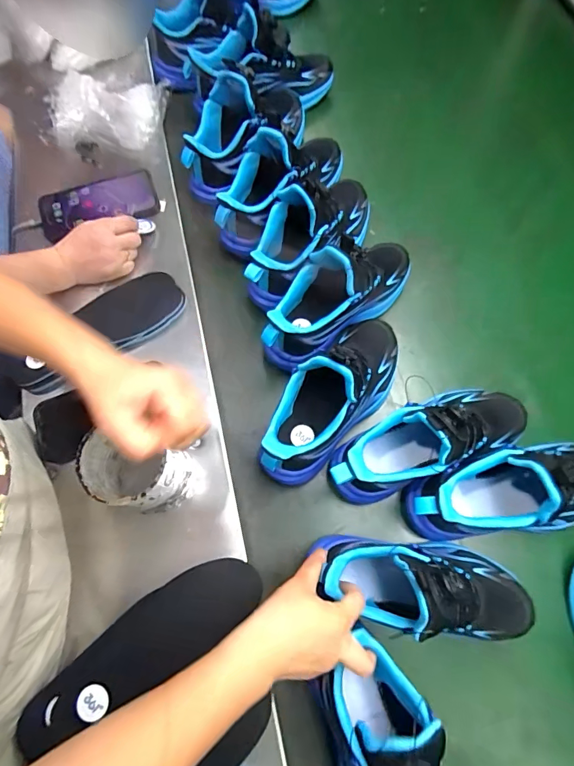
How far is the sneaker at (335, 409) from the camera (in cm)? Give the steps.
Edges: (393, 330), (261, 469)
Physical size across the view ≈ 21.5 cm
Size in pixels = √((393 - 261)² + (469 - 330)²) = 192 px
Focal length ≈ 430 px
Distance from the camera = focal length · physical size / size in pixels = 430 · 21.5 / 192 = 48.2 cm
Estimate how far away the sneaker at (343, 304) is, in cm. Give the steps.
Edges: (261, 340), (405, 249)
Physical size across the view ≈ 20.7 cm
Size in pixels = √((405 - 261)² + (340 - 249)²) = 170 px
Distance from the camera = focal length · physical size / size in pixels = 430 · 20.7 / 170 = 52.4 cm
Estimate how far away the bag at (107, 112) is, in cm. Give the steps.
Edges: (47, 99), (164, 118)
Physical size across the view ≈ 19.3 cm
Size in pixels = √((164 - 47)² + (118 - 99)²) = 119 px
Distance from the camera = focal length · physical size / size in pixels = 430 · 19.3 / 119 = 69.7 cm
